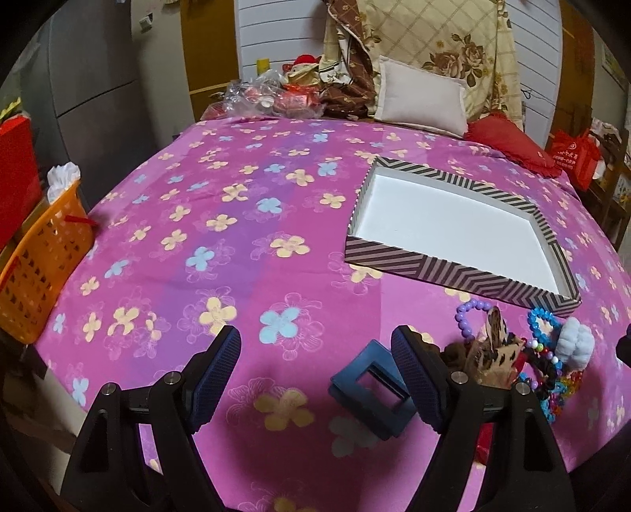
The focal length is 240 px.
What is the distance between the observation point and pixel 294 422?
0.501 ft

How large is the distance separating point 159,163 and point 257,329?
556 millimetres

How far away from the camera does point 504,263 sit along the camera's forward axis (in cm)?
25.2

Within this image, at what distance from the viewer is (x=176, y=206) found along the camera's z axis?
347mm

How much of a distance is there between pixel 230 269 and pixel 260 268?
3.4cm

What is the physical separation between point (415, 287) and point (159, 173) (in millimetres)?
581

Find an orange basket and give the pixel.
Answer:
[40,252]

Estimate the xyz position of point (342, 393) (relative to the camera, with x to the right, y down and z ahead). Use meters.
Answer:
(0.017, 0.085, 0.145)

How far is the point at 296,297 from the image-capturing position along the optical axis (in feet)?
0.758

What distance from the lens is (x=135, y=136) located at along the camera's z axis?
2.902ft

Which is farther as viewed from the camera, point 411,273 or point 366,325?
point 411,273

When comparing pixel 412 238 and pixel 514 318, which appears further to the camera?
pixel 412 238

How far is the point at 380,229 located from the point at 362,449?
0.243m

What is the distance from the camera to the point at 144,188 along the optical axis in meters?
0.418

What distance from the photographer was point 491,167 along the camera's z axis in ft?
1.586

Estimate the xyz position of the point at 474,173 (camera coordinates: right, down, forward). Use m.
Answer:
(0.365, -0.210, 0.442)

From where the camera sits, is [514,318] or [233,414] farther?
[514,318]

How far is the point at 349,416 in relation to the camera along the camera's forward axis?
155 mm
